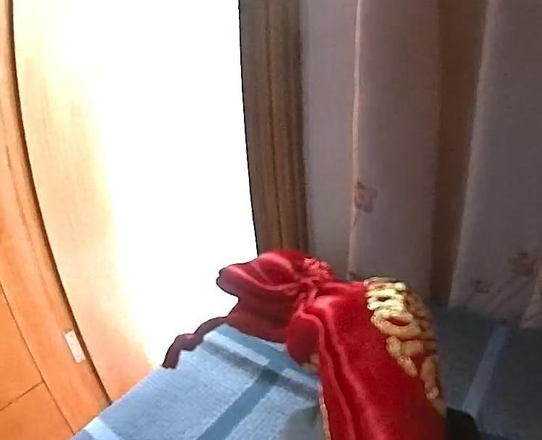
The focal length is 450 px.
The spot at (274, 358) and the spot at (282, 52): which one is nearer to the camera?
=> the spot at (274, 358)
So which is further, the spot at (347, 304) or the spot at (408, 180)?
=> That's the spot at (408, 180).
What's the depth of the spot at (12, 192) in this frame? Measure in cm.
=> Its depth is about 80.5 centimetres.
Need depth of the spot at (301, 155) from the camera. Measure in cm.
=> The spot at (301, 155) sits about 33.4 centimetres away.
What's the depth to the spot at (64, 353)? Measure in cm.
=> Depth: 94.1 centimetres.
